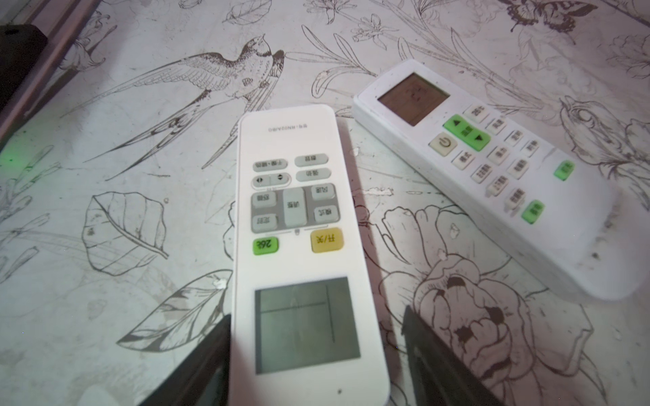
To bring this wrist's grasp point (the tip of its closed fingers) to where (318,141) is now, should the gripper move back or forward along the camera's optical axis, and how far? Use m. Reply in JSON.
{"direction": "forward", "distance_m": 0.025}

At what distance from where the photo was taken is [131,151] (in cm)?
14.2

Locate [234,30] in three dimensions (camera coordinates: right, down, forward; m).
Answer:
(-0.071, -0.132, 0.193)

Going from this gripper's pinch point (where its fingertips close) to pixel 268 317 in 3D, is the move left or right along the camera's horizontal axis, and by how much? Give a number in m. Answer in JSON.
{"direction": "left", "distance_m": 0.018}

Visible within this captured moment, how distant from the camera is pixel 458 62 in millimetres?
171

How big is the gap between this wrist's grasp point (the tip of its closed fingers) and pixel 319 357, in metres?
0.013

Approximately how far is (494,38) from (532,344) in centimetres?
20.3

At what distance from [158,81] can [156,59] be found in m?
0.026

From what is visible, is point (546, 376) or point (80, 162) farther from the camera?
point (80, 162)

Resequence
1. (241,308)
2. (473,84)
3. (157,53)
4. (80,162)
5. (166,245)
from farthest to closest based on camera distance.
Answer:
(157,53) → (473,84) → (80,162) → (166,245) → (241,308)

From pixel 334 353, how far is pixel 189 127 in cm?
14.7

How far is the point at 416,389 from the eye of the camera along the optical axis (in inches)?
3.38

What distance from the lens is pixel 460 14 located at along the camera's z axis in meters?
0.197

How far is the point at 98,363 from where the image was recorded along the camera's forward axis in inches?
3.76

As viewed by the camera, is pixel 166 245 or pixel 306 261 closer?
pixel 306 261

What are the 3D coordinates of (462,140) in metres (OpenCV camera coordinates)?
(0.075, -0.028, 0.119)

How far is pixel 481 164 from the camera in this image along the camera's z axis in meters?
0.112

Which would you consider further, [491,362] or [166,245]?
[166,245]

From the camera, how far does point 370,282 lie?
4.22 inches

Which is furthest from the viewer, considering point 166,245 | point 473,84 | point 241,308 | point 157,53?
point 157,53

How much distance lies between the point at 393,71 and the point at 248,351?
15.9 cm

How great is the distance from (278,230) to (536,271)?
0.119 metres

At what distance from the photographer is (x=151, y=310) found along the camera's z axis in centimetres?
10.4

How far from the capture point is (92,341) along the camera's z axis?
9.9cm

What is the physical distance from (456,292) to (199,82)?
20.1 centimetres

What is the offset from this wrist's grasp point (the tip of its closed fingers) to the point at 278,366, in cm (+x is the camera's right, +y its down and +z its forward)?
(-1.3, 0.5, -1.4)

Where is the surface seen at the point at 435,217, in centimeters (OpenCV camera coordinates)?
(6.1, 1.0, 12.0)
